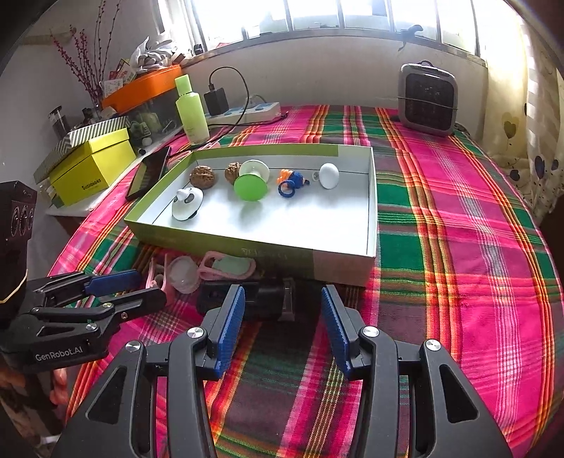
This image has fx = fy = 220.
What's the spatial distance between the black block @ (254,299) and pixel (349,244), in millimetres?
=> Straight line: 87 millimetres.
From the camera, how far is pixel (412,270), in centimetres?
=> Looks like 14.0 centimetres.
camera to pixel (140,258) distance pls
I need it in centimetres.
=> I'd estimate 19.9 centimetres.
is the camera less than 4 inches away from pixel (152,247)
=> No.
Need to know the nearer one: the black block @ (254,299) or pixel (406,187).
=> The black block @ (254,299) is closer.
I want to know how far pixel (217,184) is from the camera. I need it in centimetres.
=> Looks like 26.2 centimetres.
